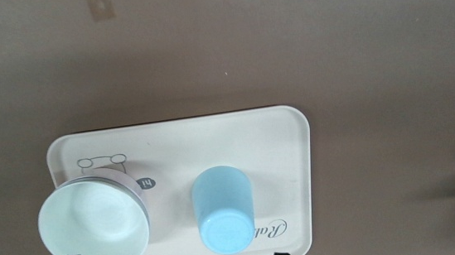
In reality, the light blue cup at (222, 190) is 2.4 inches wide.
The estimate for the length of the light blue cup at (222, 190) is 3.9 inches.
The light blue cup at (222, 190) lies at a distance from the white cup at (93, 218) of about 6.6 inches.
